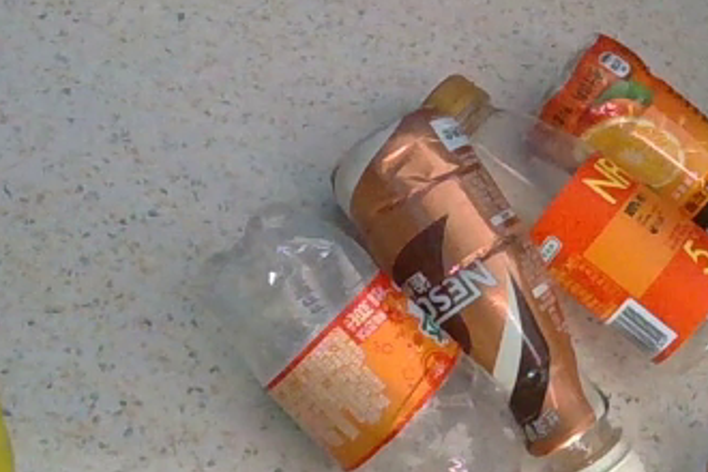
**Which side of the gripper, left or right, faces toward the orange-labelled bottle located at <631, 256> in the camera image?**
Right.

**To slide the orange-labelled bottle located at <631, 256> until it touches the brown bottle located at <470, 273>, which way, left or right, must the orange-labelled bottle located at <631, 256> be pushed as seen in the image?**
Left.

